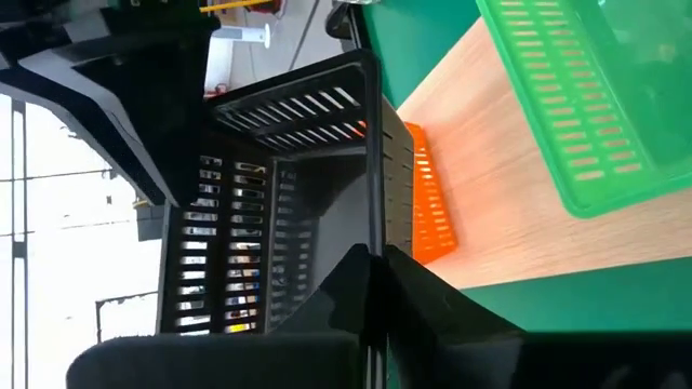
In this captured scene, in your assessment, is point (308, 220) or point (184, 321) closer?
point (184, 321)

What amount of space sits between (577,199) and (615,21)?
4.12 inches

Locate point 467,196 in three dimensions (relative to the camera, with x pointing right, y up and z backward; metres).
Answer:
(0.101, 0.002, -0.297)

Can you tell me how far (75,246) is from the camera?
254.5 cm

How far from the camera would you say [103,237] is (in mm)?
2629

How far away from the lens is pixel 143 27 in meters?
0.118

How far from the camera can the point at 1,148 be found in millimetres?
2422

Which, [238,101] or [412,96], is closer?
[238,101]

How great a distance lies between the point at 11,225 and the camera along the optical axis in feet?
7.882

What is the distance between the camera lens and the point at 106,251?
8.630 feet

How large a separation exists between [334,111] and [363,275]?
0.089 m

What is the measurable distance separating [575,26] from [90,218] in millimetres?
3185

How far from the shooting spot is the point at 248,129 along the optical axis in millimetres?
175

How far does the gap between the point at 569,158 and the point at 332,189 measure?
11.6 cm

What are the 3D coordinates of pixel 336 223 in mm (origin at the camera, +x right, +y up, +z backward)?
(-6, -14, -188)

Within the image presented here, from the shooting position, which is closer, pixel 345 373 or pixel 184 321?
pixel 345 373

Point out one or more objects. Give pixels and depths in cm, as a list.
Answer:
- black basket (270,205): 20.8 cm

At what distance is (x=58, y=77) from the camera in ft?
0.392
